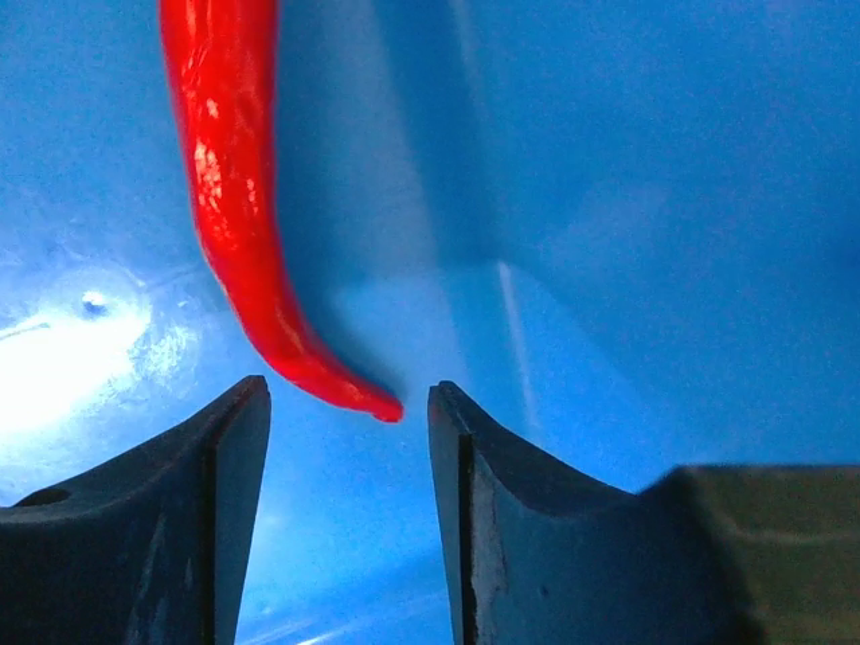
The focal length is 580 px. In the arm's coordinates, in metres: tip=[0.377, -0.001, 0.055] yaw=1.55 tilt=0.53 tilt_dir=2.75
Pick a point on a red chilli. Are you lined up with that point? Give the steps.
Red chilli: at (219, 32)
Going straight down, the gripper lands at: (329, 340)
Error right in the image ≈ -0.025 m
Error up in the image ≈ 0.084 m
Image right, in the arm's axes = (cos(yaw), sin(yaw)) = (cos(1.55), sin(1.55)) = (0.021, 1.000)
Image up, in the arm's axes = (-sin(yaw), cos(yaw)) = (-1.000, 0.021)
Move = error right × image right + error up × image up = -0.025 × (0.021, 1.000) + 0.084 × (-1.000, 0.021) = (-0.085, -0.023) m
Target = tip + move = (0.377, -0.001) + (-0.085, -0.023) = (0.292, -0.024) m
Length of the move = √((-0.085)² + (-0.023)²) = 0.088 m
Lined up (within 0.02 m)? 0.088 ≥ 0.02, so no
